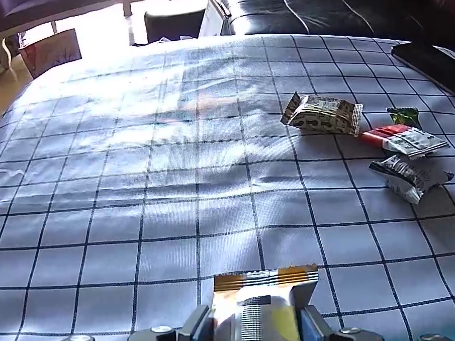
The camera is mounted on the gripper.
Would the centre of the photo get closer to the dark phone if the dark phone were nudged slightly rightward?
No
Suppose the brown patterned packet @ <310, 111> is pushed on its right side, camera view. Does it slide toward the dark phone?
No
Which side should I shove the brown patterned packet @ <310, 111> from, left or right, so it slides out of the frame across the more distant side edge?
Right
